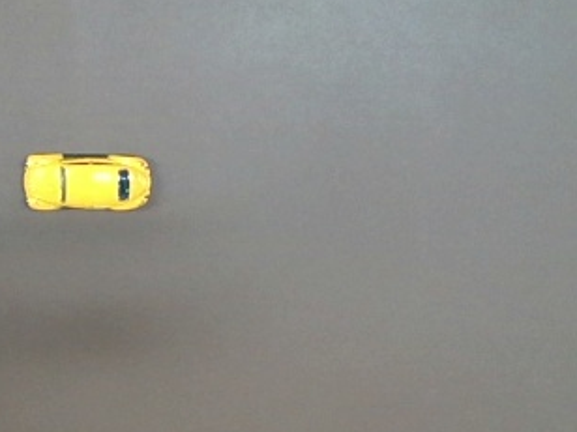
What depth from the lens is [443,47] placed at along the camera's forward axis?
2.029ft

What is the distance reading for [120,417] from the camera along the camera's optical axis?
64.0 cm

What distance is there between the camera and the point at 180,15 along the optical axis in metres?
0.592

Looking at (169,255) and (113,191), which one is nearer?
(113,191)

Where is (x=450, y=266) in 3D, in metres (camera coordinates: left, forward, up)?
(-0.137, 0.648, -0.044)

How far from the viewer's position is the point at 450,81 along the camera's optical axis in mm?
623

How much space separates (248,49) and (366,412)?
1.103ft

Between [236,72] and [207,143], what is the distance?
64mm

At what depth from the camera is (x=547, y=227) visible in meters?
0.651

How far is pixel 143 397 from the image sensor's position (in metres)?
0.639

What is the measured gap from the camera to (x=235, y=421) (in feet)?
2.135

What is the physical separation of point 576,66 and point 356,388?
0.328 metres

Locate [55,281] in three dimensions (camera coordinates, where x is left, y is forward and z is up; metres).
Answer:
(0.205, 0.615, -0.058)

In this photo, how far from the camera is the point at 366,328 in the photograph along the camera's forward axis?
0.650 m

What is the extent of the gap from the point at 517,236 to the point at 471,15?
0.190m

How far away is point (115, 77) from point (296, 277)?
0.231 m

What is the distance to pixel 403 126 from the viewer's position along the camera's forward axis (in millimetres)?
625

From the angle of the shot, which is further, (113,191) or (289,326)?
(289,326)

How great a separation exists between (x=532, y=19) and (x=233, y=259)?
31.5 cm

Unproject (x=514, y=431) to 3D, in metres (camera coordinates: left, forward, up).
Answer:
(-0.201, 0.679, -0.195)
